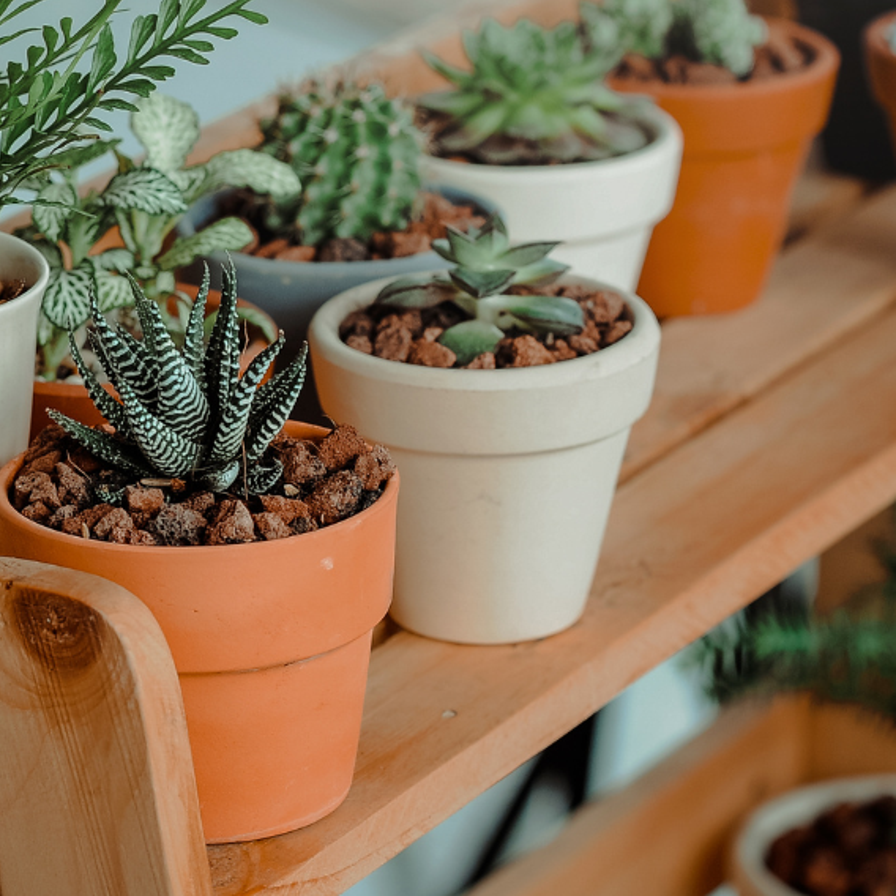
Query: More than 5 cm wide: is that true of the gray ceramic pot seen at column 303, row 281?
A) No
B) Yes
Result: B
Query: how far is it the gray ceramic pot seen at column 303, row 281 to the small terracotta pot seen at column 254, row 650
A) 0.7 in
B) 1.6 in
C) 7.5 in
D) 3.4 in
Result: C
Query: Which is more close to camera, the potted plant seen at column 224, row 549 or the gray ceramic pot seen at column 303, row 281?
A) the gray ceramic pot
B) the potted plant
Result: B
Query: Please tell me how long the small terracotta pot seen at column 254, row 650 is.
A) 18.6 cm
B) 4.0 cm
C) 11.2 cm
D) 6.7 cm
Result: C
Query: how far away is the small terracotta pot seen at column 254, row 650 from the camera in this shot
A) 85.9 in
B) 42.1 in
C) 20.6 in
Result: C
